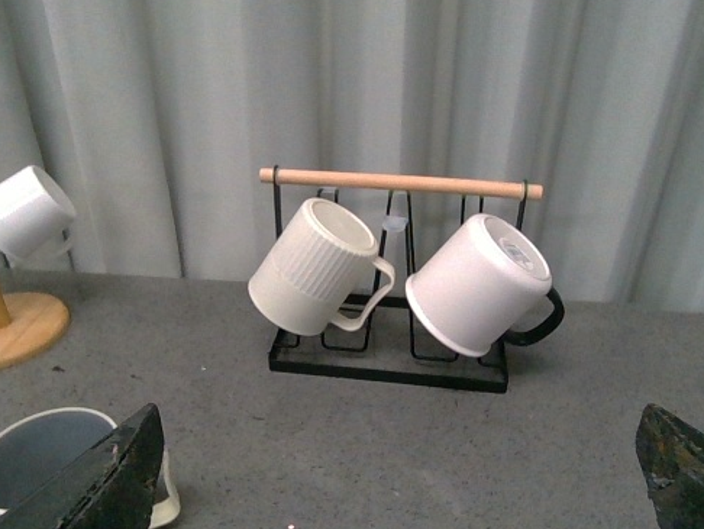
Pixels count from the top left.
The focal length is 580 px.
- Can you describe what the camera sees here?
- Several mugs are set out on a grey speckled surface in front of a pale grey curtain. Two of them hang upside down at an angle on a black wire rack with a wooden bar, while another hangs at the left above a round wooden base. A mug with a dark inside is partly in view at the lower left, near one of the dark gripper fingers.
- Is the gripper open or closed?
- Open
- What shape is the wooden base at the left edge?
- Round, like a flat disc
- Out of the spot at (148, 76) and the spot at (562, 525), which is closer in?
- The spot at (562, 525).
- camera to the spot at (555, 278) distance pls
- 0.697 m.
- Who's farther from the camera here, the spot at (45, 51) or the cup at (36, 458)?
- The spot at (45, 51).
